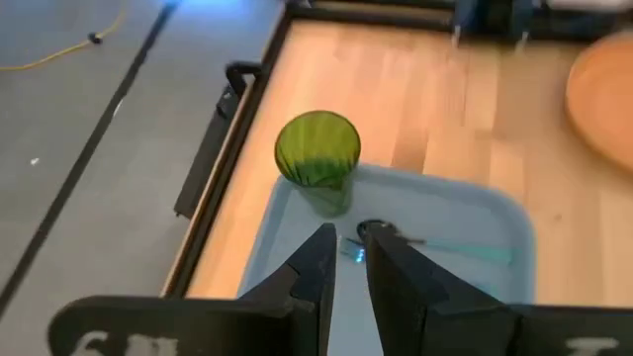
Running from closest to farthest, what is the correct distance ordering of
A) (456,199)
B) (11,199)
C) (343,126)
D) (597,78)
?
(343,126), (456,199), (597,78), (11,199)

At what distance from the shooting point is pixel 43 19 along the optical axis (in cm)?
231.1

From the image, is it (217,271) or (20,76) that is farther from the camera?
(20,76)

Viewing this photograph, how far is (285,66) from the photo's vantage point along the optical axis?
2.122 ft

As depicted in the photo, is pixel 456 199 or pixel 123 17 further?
pixel 123 17

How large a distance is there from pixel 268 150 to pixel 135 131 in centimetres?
149.8

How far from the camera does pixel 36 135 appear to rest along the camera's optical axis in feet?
6.019

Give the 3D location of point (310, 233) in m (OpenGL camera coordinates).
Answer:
(-0.014, -0.081, -0.492)

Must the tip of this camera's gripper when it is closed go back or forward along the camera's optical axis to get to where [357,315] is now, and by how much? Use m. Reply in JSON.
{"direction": "forward", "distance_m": 0.323}

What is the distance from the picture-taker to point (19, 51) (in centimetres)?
219.0

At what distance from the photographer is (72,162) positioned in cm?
171.4

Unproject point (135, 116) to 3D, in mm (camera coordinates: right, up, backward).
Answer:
(-1027, 363, -1780)

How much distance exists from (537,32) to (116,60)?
225.5 centimetres

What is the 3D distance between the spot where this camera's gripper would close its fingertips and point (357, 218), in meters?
0.382

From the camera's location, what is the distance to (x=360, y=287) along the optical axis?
0.447 meters

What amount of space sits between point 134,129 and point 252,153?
150.0 centimetres

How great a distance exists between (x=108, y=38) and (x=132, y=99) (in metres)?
0.631

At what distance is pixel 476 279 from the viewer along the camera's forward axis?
1.395ft

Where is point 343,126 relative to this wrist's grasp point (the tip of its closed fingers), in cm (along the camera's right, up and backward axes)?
(1.8, 8.3, -26.2)

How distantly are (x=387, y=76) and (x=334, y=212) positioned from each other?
0.290m

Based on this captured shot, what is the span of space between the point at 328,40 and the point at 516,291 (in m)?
0.555

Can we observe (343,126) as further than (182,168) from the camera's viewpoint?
No

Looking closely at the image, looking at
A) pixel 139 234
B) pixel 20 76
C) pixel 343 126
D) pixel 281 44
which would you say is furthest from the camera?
pixel 20 76

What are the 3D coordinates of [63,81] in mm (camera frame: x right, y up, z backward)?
(-1612, 627, -1996)

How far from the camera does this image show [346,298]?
1.454ft

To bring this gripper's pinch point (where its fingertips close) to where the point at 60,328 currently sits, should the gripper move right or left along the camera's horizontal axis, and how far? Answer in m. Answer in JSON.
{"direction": "left", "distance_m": 0.040}

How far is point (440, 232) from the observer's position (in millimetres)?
460
